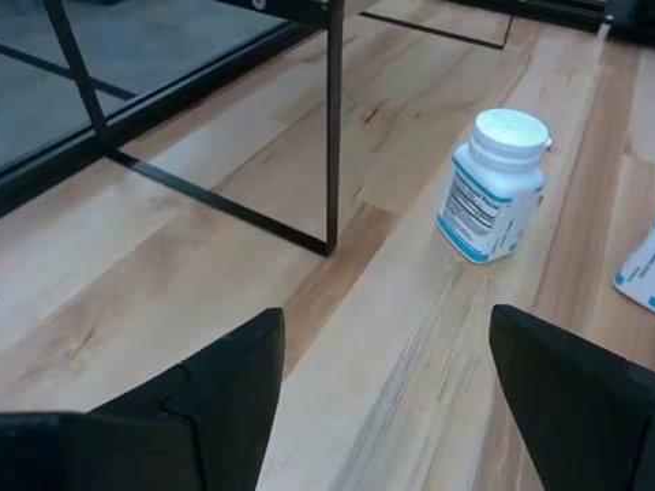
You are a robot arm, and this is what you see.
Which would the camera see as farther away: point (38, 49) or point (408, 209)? point (38, 49)
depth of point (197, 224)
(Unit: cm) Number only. 29.8
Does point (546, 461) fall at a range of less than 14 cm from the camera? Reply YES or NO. YES
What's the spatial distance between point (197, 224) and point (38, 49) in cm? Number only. 278.2
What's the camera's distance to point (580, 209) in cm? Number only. 31.9
